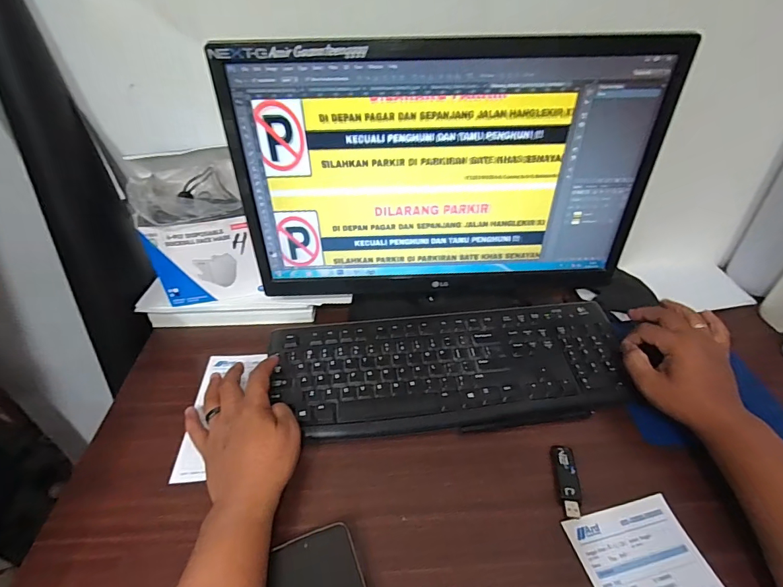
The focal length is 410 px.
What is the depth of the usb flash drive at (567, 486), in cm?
39.9
